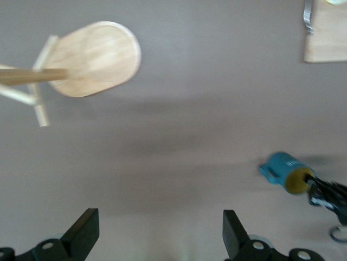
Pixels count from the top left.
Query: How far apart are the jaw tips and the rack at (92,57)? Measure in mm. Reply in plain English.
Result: Looks like 421 millimetres.
